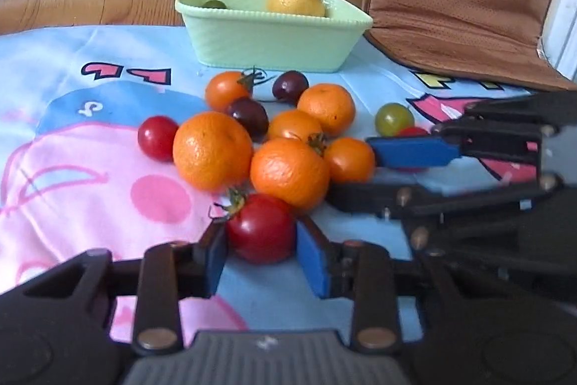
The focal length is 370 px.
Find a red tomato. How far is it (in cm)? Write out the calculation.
Location: (261, 233)
Edge pixels: (261, 193), (261, 265)
Size in pixels = 265 − 193 = 72 px
Real size ≈ 3.0 cm
Distance = focal length × real size / size in pixels = 370 × 3.0 / 72 = 15.4 cm
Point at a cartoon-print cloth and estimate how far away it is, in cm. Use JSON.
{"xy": [8, 117], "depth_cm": 21.6}
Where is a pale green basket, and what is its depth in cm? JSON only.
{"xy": [272, 38], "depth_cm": 28.9}
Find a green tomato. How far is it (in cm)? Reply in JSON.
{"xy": [394, 118], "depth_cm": 23.5}
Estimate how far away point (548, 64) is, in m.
0.49
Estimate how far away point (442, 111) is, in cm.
28.6
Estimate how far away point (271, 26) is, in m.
0.28
